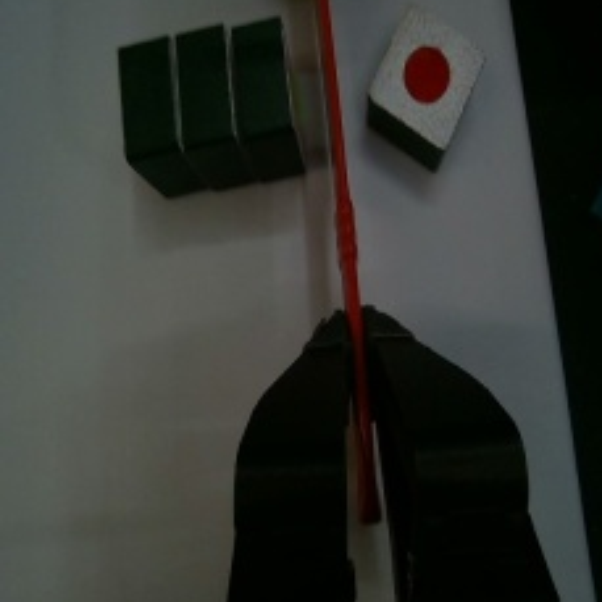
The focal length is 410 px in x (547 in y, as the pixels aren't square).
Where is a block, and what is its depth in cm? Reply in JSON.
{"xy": [419, 93], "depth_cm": 17.4}
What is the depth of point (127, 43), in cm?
20.9
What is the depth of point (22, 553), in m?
0.176
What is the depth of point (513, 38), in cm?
19.9
